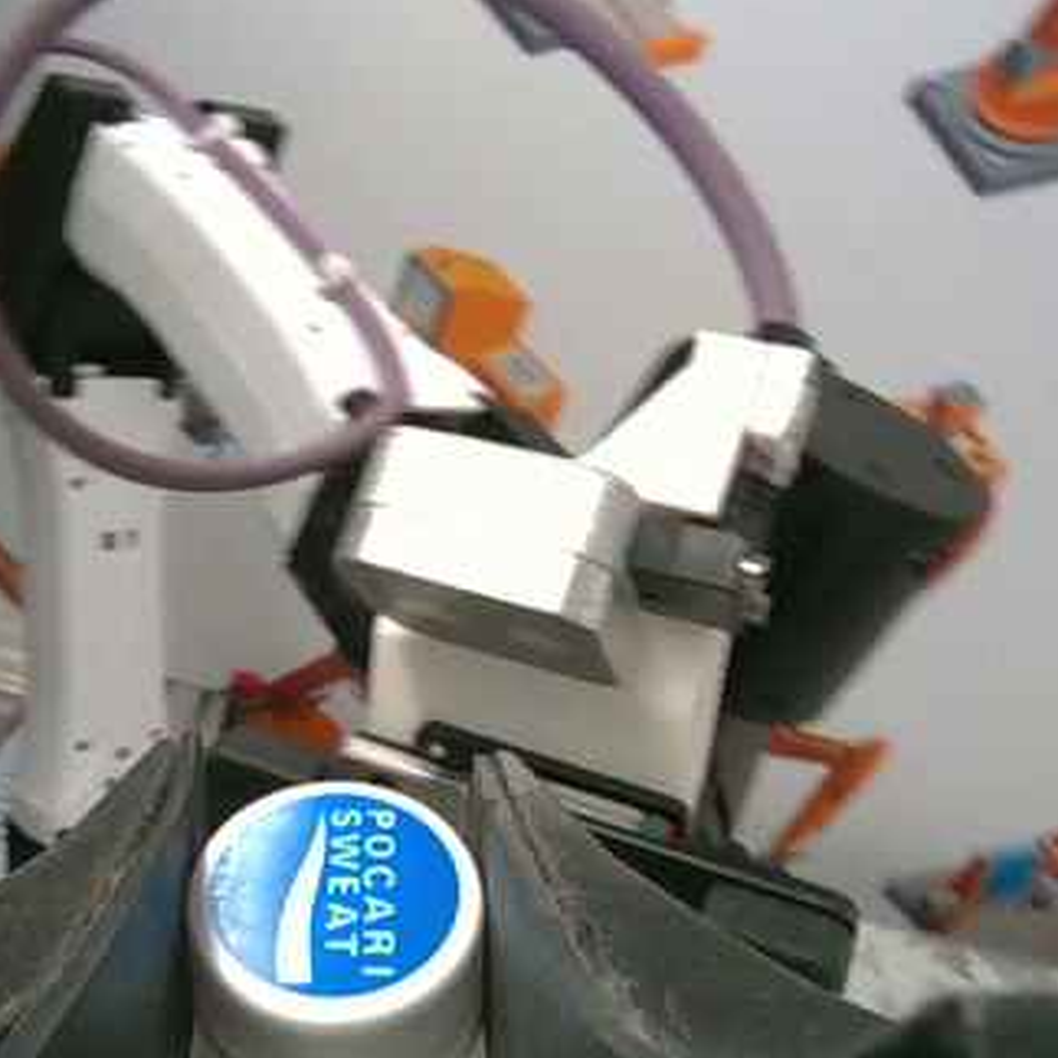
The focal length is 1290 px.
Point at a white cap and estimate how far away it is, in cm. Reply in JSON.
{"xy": [332, 892], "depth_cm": 12.2}
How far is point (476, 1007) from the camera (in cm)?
12.3
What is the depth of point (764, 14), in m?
0.673
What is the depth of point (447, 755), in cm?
22.6
